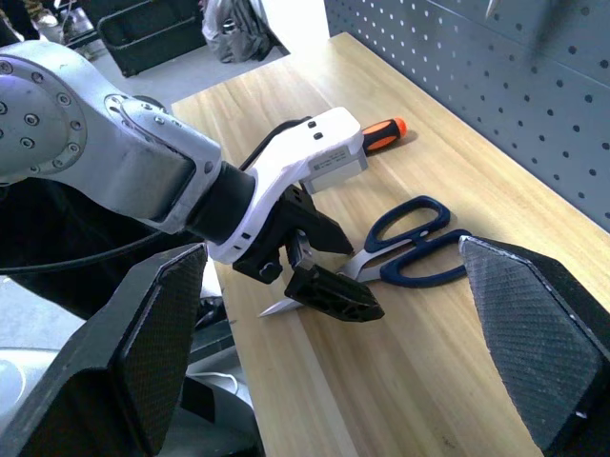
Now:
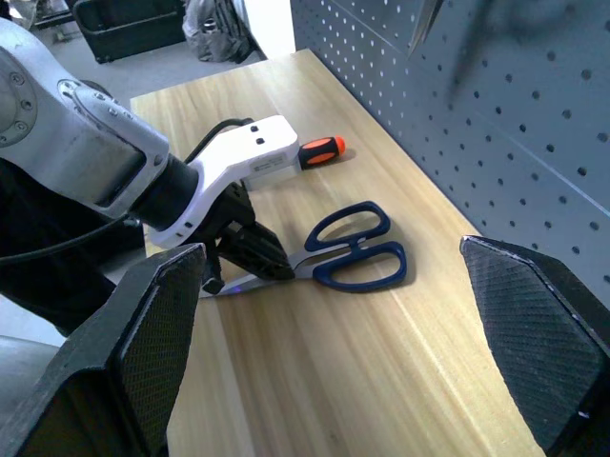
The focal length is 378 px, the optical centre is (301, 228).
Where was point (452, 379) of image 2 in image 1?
hidden
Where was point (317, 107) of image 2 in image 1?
[367, 90]
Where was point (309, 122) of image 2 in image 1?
[360, 107]
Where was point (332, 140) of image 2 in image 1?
[392, 123]
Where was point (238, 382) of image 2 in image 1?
[331, 389]
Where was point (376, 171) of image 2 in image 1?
[445, 151]
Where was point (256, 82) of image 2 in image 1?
[297, 72]
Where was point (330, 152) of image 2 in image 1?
[390, 136]
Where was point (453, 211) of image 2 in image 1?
[541, 186]
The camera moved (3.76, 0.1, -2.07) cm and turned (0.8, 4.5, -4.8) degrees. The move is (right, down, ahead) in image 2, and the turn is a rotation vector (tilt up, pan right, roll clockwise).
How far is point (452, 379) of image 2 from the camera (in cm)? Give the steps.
Match in image 1: hidden, so can't triangulate
Depth by eye ≈ 25.9 cm
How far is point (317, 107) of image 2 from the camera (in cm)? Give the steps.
Match in image 1: (367, 90)
Lens distortion: small
Without the rotation = (367, 90) rotated by (-0.8, -4.5, 4.8) degrees = (347, 102)
Parallax in x = 347 - 317 = 30 px
Pixels from centre = 347 - 301 = 46 px
Depth = (focal length * move right - pixels from centre * move ahead) / parallax = (378 * 3.76 - 46 * (-2.07)) / 30 = (1421.28 - (-95.22)) / 30 = 1516.5 / 30 = 50.5 cm
